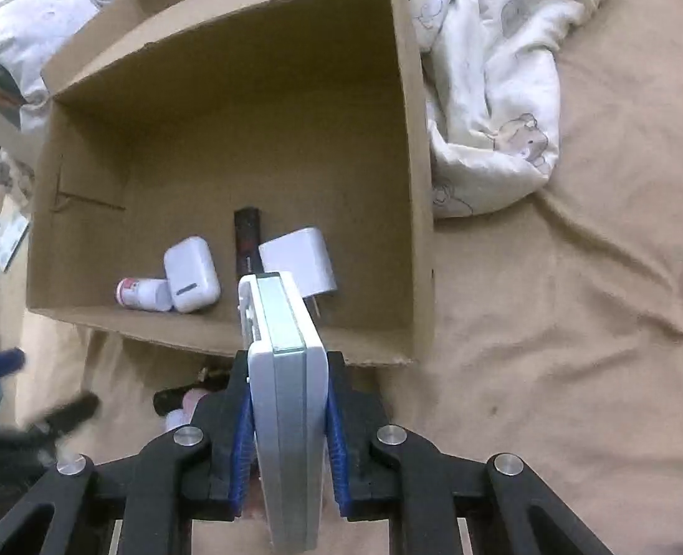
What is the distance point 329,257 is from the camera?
0.255 meters

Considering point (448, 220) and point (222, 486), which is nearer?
point (222, 486)

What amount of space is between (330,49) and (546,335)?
224 mm

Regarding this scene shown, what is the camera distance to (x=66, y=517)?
0.046 metres

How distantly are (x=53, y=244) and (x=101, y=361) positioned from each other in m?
0.115

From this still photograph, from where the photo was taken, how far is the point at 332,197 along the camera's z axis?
266 millimetres

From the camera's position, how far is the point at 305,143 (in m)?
0.274

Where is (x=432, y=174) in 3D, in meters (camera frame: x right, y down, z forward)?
(0.061, -0.066, 0.239)

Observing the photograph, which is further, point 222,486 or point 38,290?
point 38,290

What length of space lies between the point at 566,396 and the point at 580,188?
14.2 centimetres

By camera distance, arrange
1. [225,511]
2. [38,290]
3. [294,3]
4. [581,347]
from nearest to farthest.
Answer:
1. [225,511]
2. [294,3]
3. [581,347]
4. [38,290]

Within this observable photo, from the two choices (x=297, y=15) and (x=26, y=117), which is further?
(x=26, y=117)

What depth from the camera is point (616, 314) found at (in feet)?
0.655

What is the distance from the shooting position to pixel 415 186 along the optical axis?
149mm

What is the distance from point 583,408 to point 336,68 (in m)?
0.273

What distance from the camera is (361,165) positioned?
0.260 m

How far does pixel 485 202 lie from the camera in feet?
0.774

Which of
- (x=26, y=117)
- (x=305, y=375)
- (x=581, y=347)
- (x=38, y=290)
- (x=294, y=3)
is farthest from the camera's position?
(x=26, y=117)

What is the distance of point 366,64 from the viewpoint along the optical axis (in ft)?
0.767

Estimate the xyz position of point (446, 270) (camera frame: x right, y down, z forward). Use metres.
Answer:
(0.070, -0.004, 0.248)

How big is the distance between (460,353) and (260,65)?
9.10 inches

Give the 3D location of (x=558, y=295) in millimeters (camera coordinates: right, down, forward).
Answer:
(141, 12, 219)

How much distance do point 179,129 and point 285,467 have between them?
0.312 meters
